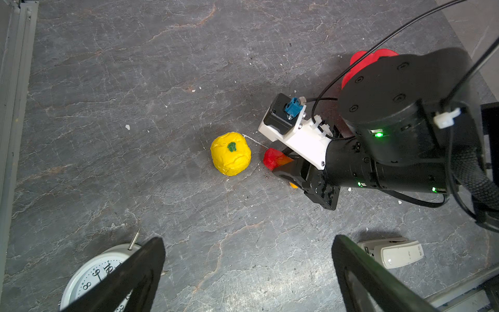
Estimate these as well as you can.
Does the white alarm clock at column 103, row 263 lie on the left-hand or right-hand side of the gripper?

Looks like left.

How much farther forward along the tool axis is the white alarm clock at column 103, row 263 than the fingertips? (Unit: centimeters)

About 7.3 centimeters along the axis.

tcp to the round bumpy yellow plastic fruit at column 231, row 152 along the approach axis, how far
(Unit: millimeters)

It's 168 millimeters.

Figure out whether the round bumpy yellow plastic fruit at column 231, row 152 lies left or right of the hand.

That's left.

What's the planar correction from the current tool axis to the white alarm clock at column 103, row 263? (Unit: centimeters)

In the end effector's frame, pointing the fingers straight at the white alarm clock at column 103, row 263 calls for a shift of 17.7 centimeters left and 12.4 centimeters down.

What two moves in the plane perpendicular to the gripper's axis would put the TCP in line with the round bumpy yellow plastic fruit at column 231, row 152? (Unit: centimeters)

Move the gripper 2.4 centimeters left and 3.2 centimeters down.

